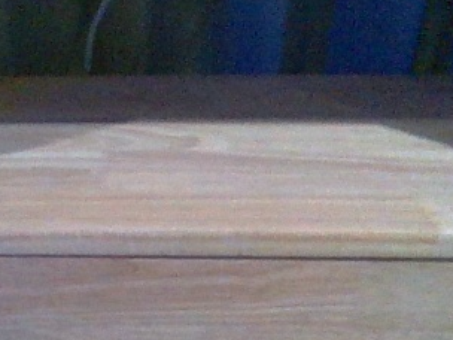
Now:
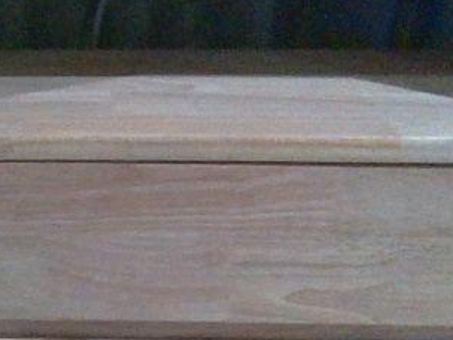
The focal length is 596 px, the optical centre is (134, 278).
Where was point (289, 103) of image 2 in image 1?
[306, 170]
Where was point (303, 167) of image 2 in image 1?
[324, 262]
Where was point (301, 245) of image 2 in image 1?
[319, 339]
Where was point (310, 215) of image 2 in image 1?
[330, 310]
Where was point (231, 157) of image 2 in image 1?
[241, 252]
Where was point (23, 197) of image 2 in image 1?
[3, 292]
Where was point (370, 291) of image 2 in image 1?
out of view
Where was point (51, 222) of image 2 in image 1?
[36, 317]
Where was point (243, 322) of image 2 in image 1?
out of view
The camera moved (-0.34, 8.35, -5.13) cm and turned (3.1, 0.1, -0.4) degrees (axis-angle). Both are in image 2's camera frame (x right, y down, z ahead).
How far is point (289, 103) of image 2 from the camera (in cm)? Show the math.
Same point in image 1: (306, 170)
Lens distortion: small
With the camera's turn undone = (306, 170) rotated by (-3.1, -0.1, 0.4) degrees = (304, 204)
Shift in y = 204 - 103 = 101 px
Pixels from centre = 204 - 278 = -74 px
Depth = (focal length × move down - pixels from centre × move ahead) / shift = (596 × 8.35 - (-74) × (-5.13)) / 101 = (4976.6 - 379.62) / 101 = 4596.98 / 101 = 45.5 cm
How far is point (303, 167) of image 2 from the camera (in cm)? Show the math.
Same point in image 1: (324, 262)
Lens distortion: small
With the camera's turn undone = (324, 262) rotated by (-3.1, -0.1, 0.4) degrees = (323, 296)
Shift in y = 296 - 167 = 129 px
Pixels from centre = 296 - 278 = 18 px
Depth = (focal length × move down - pixels from centre × move ahead) / shift = (596 × 8.35 - 18 × (-5.13)) / 129 = (4976.6 - (-92.34)) / 129 = 5068.94 / 129 = 39.3 cm
